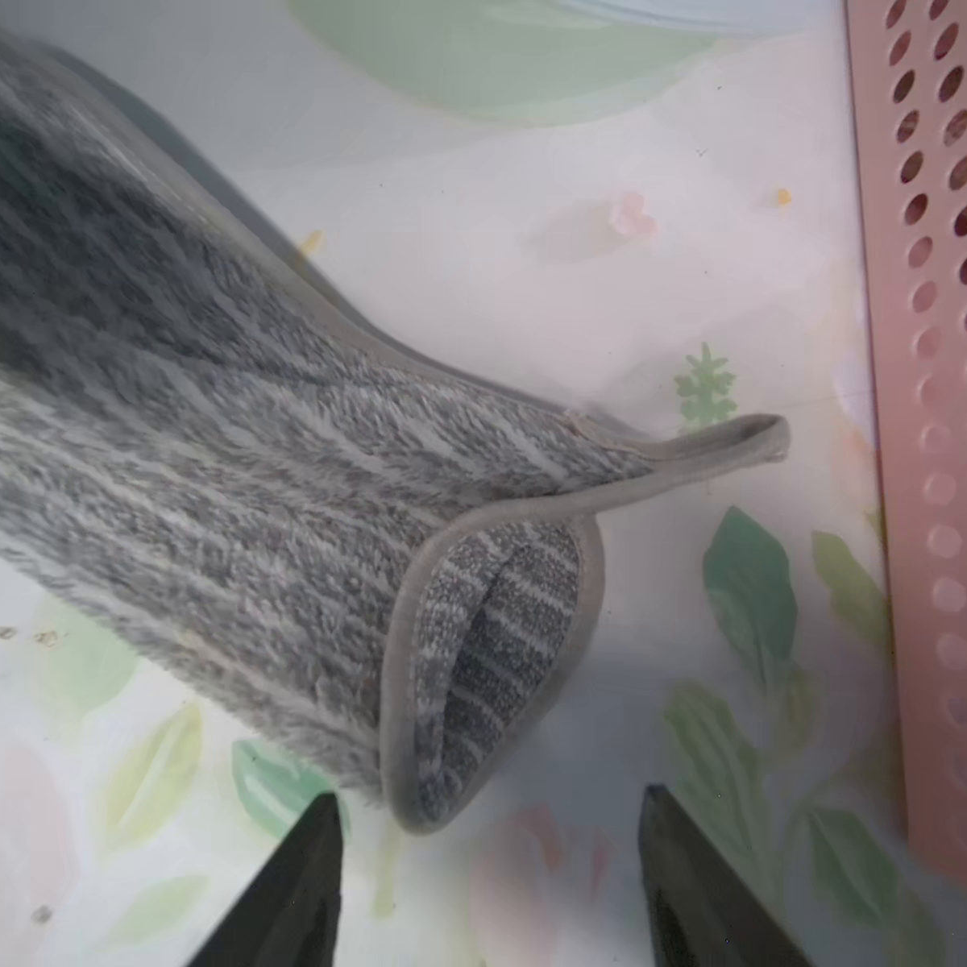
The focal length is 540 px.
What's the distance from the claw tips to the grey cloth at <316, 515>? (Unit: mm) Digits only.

85

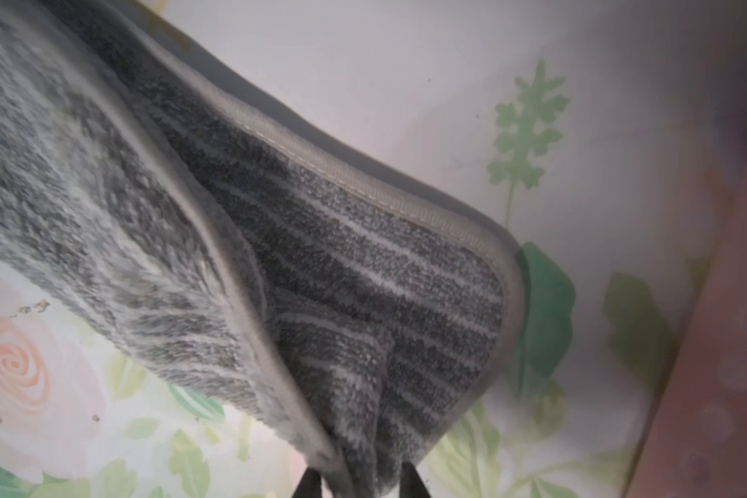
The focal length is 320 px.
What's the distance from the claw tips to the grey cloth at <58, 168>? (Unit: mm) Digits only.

137

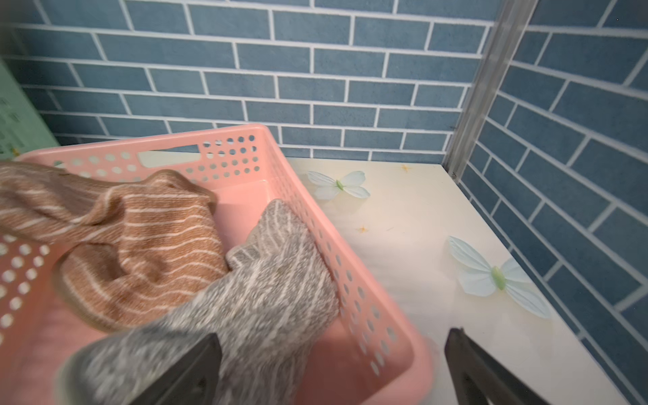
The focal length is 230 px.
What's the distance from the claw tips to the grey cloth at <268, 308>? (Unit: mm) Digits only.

64

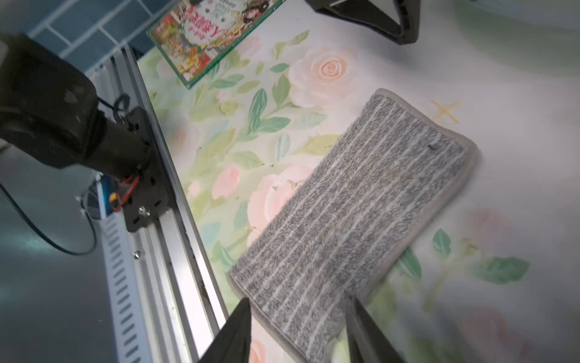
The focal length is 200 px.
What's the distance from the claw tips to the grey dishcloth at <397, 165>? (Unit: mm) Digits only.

162

